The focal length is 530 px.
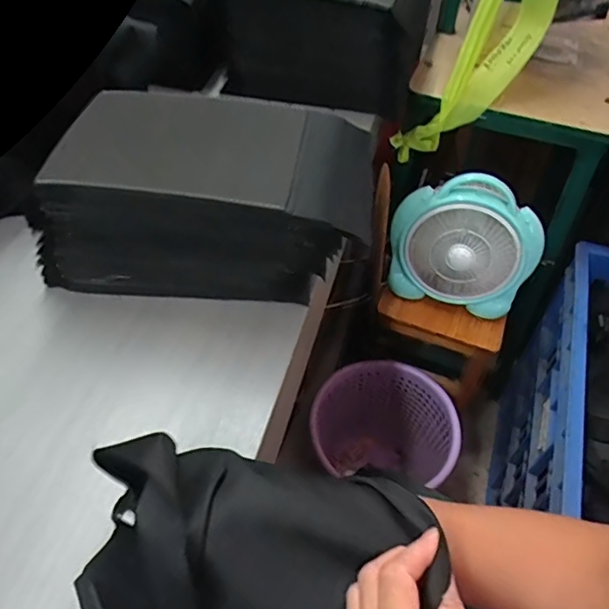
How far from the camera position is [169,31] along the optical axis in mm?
782

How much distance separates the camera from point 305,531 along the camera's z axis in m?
0.338

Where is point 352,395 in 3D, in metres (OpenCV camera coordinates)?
(0.102, 0.196, 1.132)

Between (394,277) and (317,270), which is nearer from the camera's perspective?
(317,270)

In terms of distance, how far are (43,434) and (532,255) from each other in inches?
29.10

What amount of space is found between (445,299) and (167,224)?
23.86 inches

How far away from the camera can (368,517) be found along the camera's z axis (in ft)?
1.128

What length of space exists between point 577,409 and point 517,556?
0.484m

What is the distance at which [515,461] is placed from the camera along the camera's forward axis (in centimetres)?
105.0

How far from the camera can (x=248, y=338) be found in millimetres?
538

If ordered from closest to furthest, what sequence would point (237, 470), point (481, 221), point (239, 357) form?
point (237, 470), point (239, 357), point (481, 221)

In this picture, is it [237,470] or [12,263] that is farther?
[12,263]

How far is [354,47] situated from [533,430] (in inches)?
29.15

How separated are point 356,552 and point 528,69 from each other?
0.846 m

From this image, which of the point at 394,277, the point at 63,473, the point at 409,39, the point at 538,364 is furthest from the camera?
the point at 538,364

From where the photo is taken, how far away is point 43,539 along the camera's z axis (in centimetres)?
42.1

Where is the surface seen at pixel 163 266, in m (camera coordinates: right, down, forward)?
(-0.140, -0.038, 0.524)

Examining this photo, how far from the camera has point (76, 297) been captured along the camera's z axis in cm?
57.4

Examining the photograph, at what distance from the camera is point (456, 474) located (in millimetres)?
1152

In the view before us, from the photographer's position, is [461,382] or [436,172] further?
[436,172]

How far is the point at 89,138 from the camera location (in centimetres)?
48.8

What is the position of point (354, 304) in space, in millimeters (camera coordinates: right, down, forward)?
(99, 1, 1037)

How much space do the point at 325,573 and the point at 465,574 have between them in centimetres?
10.3
